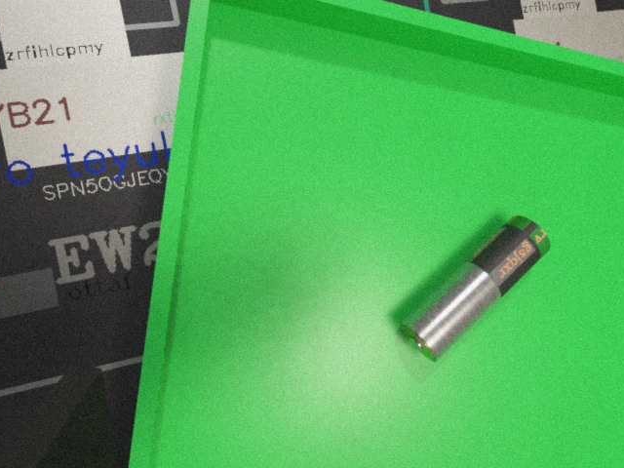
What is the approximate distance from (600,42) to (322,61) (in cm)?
14.4

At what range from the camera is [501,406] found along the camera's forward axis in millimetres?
235

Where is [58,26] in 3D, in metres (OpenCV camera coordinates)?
(-0.093, -0.076, 0.203)

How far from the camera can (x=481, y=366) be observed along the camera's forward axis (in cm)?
23.3

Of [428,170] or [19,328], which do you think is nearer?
[19,328]

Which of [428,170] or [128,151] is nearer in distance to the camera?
[128,151]

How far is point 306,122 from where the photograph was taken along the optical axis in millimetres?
220

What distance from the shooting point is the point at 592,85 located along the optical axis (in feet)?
0.804

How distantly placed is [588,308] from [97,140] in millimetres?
225

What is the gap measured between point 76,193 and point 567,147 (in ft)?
0.700

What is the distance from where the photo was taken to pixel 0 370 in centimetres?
19.5

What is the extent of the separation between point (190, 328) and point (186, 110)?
8.1cm

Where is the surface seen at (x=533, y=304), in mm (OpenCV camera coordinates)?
(101, 32, 240)

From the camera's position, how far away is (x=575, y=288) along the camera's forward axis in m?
0.246

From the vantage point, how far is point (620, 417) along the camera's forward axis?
249mm

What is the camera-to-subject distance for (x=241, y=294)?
0.211m
